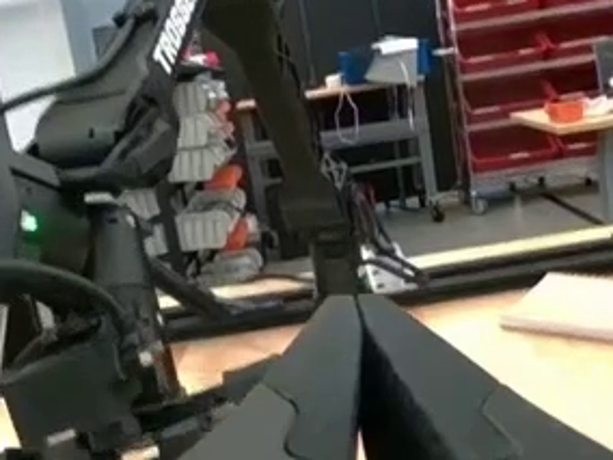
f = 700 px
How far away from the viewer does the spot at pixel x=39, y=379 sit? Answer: Roughly 350 mm.
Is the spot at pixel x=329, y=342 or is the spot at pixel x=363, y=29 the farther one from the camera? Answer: The spot at pixel x=363, y=29.
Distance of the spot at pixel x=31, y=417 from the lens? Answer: Roughly 352 mm.
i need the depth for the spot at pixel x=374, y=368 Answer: Roughly 85 mm.
